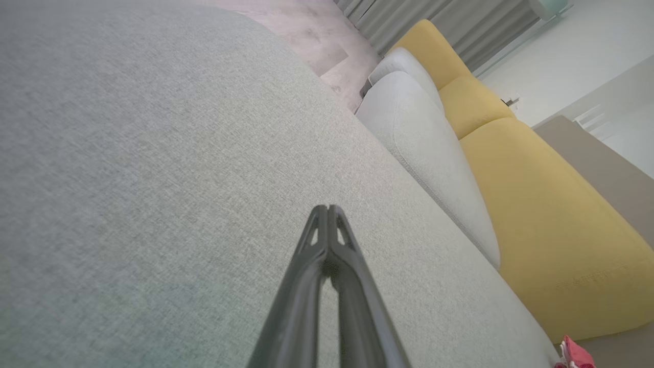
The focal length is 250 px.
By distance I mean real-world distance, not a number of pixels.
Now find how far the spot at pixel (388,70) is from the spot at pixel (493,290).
Around 160.4 centimetres, point to point.
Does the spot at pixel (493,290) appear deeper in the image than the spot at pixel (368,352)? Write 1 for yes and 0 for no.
1
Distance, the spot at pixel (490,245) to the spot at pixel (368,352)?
82.2 centimetres or so.
